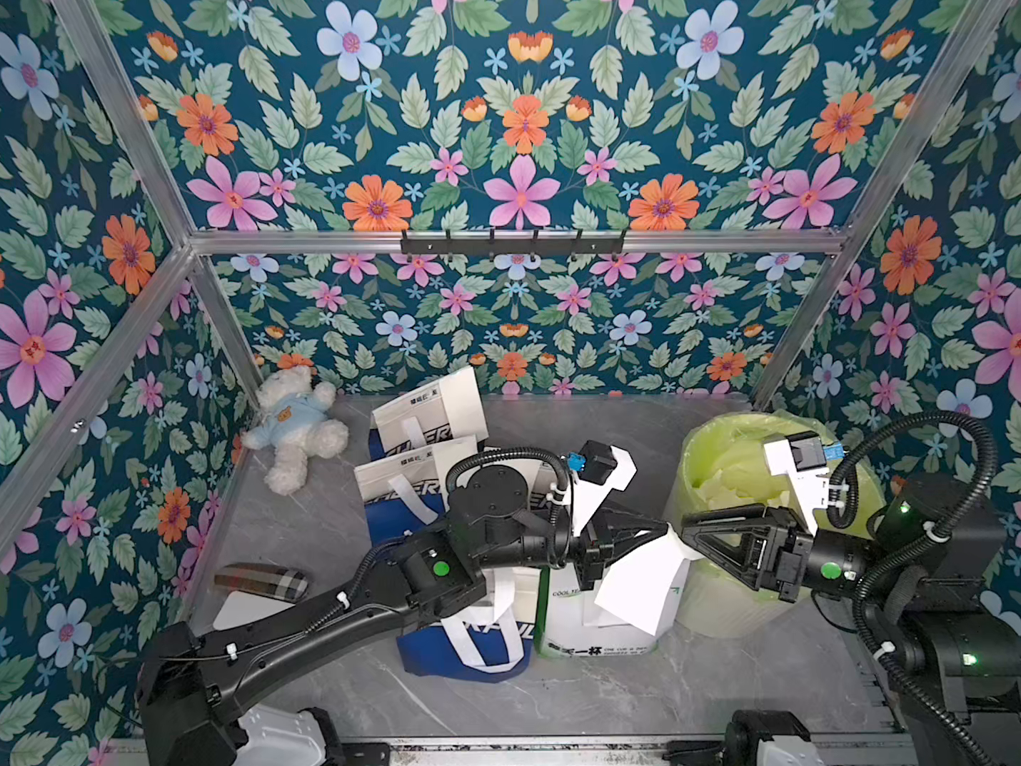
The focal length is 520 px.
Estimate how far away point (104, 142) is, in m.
0.78
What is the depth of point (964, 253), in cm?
74.0
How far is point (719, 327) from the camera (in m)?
1.12
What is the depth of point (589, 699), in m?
0.83
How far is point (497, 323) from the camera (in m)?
1.11
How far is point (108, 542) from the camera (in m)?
0.80
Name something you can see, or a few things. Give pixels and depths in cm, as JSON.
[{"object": "white teddy bear blue shirt", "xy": [297, 426], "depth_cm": 107.1}]
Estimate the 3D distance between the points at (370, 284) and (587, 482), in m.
0.73
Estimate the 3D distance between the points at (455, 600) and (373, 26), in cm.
76.3
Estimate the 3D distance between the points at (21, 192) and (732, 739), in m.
1.13
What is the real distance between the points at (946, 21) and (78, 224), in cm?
122.9
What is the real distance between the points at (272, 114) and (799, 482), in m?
0.88
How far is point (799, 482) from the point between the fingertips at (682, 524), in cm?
11.0
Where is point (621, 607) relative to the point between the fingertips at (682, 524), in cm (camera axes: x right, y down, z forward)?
-5.1, 9.4, 3.6
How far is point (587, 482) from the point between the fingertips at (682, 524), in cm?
11.5
